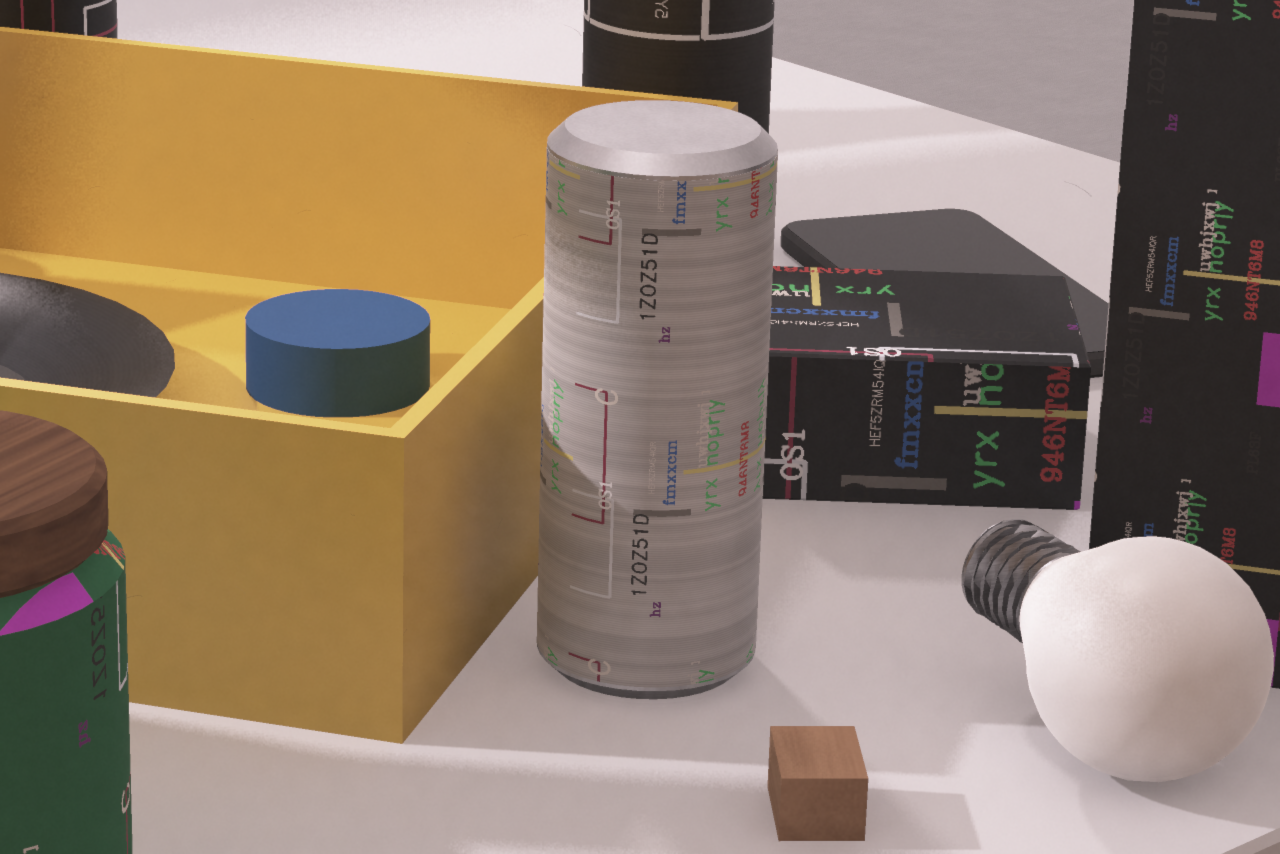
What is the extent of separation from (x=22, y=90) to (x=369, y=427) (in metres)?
0.367

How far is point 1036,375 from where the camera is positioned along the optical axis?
3.051 ft

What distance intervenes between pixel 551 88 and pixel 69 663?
44.0cm

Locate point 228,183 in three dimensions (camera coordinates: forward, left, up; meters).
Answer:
(1.092, 0.129, 0.076)

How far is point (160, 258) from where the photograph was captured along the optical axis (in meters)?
1.107

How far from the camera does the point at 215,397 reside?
998 millimetres

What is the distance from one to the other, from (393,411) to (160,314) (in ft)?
0.361

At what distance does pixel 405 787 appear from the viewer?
2.548 feet

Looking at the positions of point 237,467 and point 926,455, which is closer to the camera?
point 237,467

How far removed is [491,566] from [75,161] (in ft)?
1.033

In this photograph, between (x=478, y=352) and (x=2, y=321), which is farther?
(x=2, y=321)

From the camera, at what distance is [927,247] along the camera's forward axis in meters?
1.134

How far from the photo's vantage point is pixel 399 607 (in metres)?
0.785

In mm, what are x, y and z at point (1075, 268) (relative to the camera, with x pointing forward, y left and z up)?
(1144, -143, 52)

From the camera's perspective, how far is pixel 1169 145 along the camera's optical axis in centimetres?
80.1

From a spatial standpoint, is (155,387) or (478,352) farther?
(155,387)

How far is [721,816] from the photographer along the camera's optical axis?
2.519 ft
